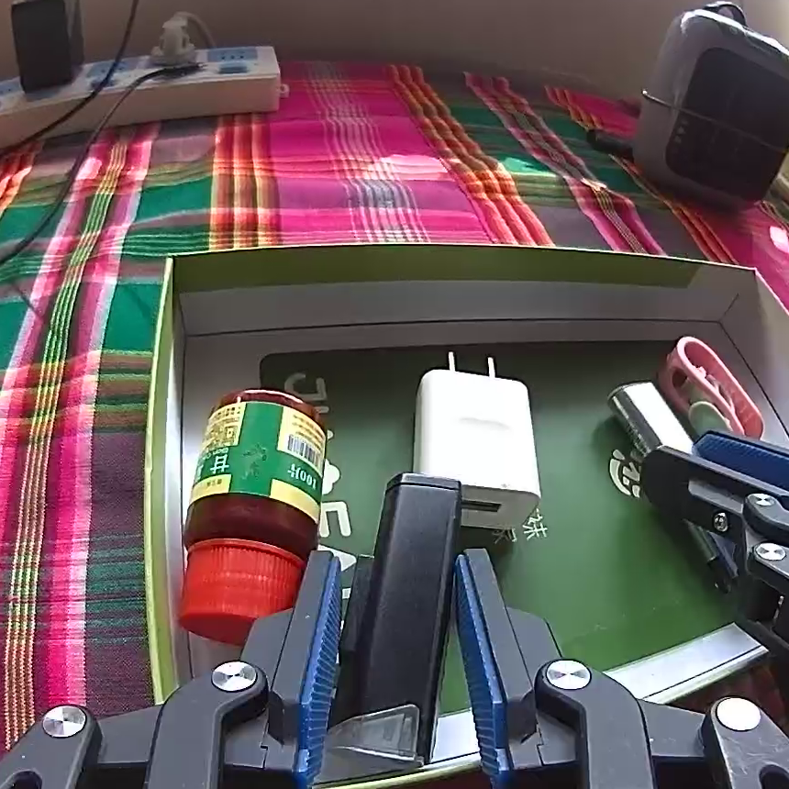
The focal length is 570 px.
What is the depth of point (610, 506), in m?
0.17
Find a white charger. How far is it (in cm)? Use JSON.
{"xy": [473, 421], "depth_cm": 15.2}
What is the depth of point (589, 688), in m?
0.07
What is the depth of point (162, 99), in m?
0.28
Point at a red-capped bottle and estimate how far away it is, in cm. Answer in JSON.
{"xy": [259, 471], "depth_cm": 11.9}
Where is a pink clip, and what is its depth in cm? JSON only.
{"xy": [697, 375], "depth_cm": 18.3}
